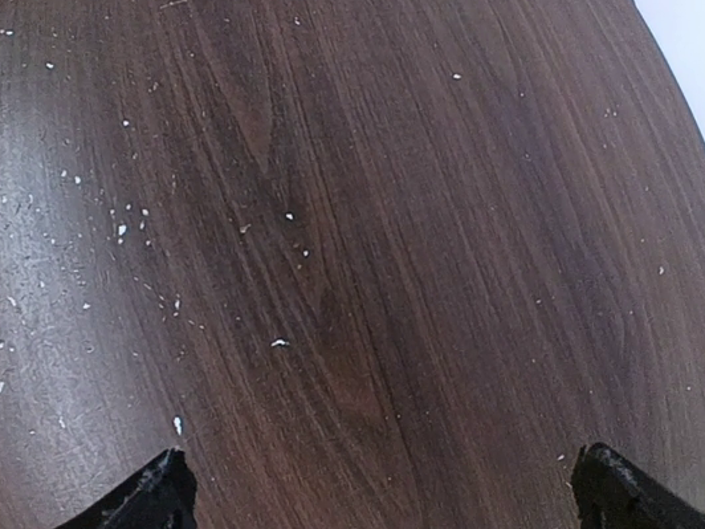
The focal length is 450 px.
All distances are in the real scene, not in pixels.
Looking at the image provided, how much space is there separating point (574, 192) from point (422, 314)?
149 mm

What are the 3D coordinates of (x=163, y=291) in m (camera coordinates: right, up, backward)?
(-0.097, -0.014, -0.217)

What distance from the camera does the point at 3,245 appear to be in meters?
0.196

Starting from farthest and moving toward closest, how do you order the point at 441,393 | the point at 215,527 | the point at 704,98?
the point at 704,98, the point at 441,393, the point at 215,527

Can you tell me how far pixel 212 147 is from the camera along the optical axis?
0.234 m

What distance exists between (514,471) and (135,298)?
0.239 m

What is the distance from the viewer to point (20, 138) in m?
0.206

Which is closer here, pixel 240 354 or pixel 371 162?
pixel 240 354

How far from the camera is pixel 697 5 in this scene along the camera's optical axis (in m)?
0.300

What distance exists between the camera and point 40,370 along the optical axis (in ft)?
0.633

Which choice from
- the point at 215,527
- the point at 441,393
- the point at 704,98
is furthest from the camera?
the point at 704,98

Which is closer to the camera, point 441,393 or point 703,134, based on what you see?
point 441,393

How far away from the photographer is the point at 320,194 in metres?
0.245

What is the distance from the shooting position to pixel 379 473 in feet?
0.748

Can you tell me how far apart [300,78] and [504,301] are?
7.19 inches

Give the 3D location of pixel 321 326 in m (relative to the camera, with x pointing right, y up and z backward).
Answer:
(-0.016, -0.033, -0.234)

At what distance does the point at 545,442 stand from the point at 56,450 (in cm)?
28.6

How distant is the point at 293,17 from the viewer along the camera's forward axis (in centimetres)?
25.9

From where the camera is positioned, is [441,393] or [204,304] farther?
[441,393]

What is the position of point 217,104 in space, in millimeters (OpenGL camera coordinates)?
(-78, 91, -238)

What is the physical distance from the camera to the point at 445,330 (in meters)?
0.250

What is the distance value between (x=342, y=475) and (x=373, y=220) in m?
0.141

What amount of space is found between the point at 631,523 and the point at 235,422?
0.190m
